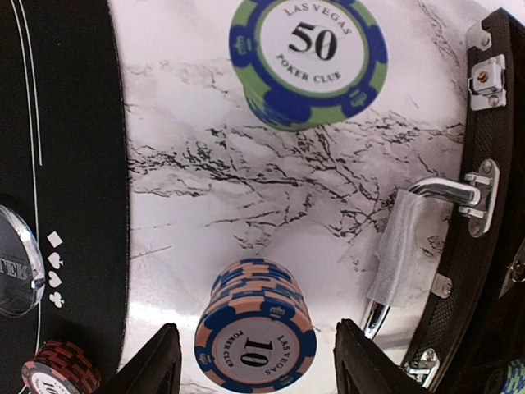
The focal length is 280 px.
### Give the horizontal offset in the image from the fingertips to the grey round button. (Unit: cm)
left 11.5

### In the gripper's frame of reference, is the grey round button up or down from the jaws' axis, and how much (cm)?
up 0.9

### What is the depth gap between the gripper fingertips and the grey round button, along the approach direction only (cm)?
1.5

